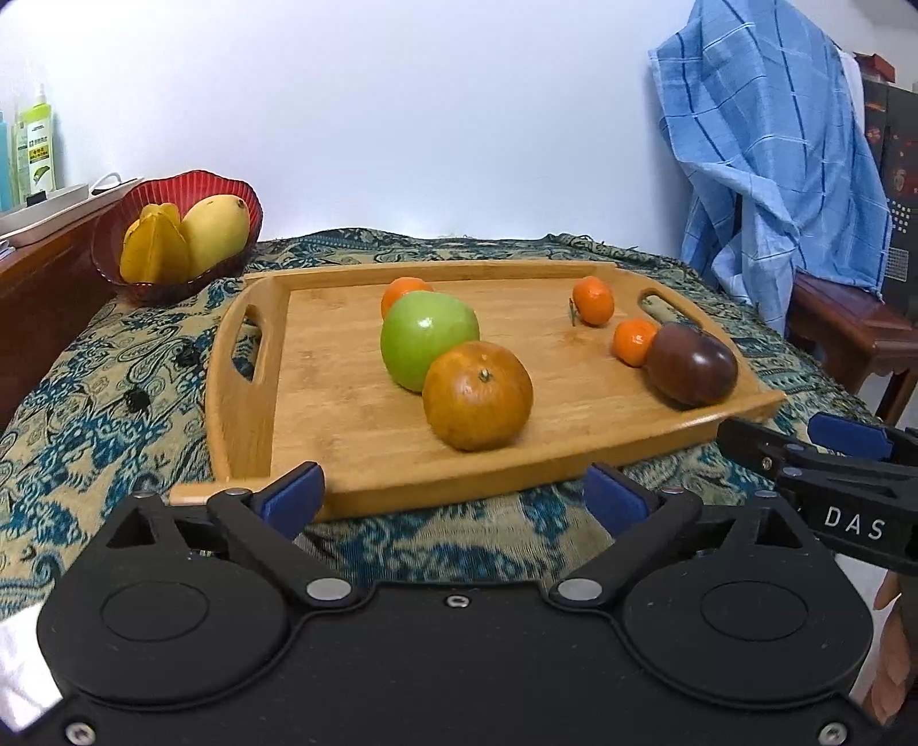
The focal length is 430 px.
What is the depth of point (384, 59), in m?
0.532
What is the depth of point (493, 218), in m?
0.709
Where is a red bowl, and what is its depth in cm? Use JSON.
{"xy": [172, 189], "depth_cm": 46.2}
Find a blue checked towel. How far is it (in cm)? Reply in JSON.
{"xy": [769, 148], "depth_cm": 51.0}
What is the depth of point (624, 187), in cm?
71.9
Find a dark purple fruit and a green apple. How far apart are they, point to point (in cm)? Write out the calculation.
Dark purple fruit: pixel (692, 364), depth ≈ 23.7 cm
Green apple: pixel (427, 339), depth ≈ 23.3 cm
Difference in the image plane ≈ 16.2 cm
Depth difference = 23.7 − 23.3 = 0.4 cm
Straight-line distance = √(difference in the image plane² + depth difference²) = √(16.2² + 0.4²) = 16.2 cm
